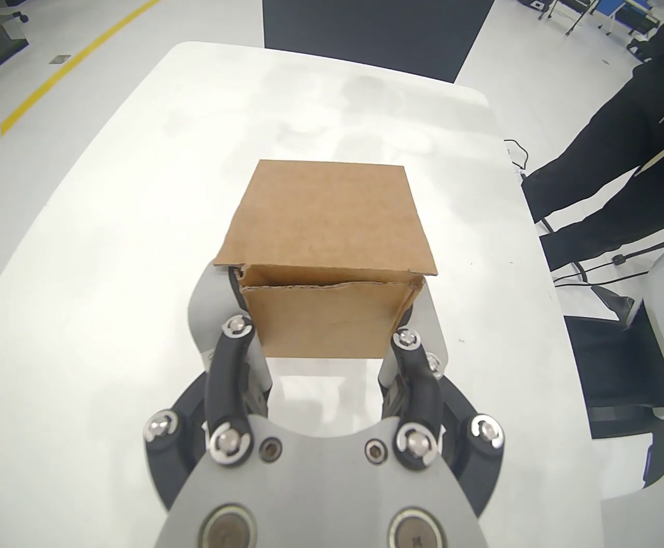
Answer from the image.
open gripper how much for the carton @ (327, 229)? Something like 3.3 inches.
